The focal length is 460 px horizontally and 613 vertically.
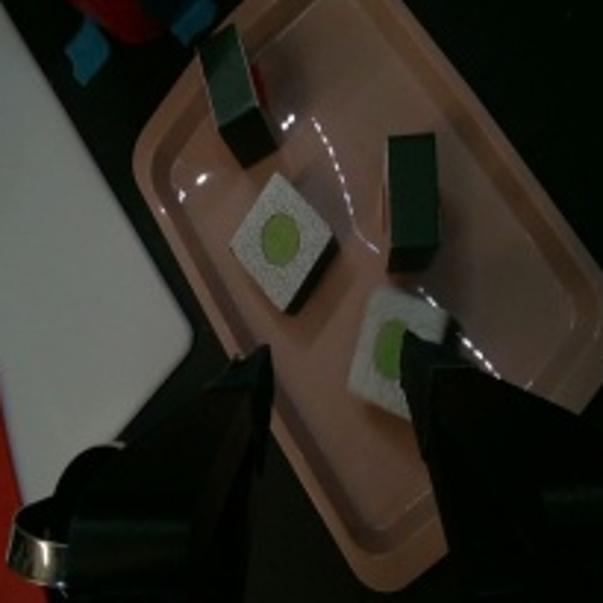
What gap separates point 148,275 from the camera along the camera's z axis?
0.793 feet

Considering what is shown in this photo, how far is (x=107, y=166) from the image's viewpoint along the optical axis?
258 millimetres

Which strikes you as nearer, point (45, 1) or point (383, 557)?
point (383, 557)

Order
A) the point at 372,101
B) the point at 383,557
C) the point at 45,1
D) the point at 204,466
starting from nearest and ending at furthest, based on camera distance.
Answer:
the point at 204,466, the point at 383,557, the point at 372,101, the point at 45,1

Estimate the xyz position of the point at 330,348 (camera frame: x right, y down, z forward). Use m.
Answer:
(0.014, 0.017, 0.222)

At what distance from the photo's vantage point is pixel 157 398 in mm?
233

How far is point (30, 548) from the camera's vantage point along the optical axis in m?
0.165

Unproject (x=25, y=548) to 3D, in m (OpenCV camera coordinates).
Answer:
(-0.099, 0.067, 0.166)

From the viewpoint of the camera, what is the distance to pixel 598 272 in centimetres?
19.6

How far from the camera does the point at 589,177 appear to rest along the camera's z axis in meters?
0.209

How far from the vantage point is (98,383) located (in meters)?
0.239

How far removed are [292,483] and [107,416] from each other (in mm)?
99

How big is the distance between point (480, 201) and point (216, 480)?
176 mm

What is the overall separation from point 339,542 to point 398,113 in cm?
15.7

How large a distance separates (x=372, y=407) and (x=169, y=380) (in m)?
0.102

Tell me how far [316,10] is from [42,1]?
16.6 centimetres

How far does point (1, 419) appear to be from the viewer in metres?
0.245

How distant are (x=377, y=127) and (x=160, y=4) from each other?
0.125 meters

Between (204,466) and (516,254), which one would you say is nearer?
(204,466)

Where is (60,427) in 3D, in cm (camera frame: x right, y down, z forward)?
(-12.5, 4.9, 24.0)

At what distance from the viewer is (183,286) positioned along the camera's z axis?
23.9cm

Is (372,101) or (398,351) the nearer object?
(398,351)

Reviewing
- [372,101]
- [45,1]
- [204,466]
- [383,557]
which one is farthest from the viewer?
[45,1]
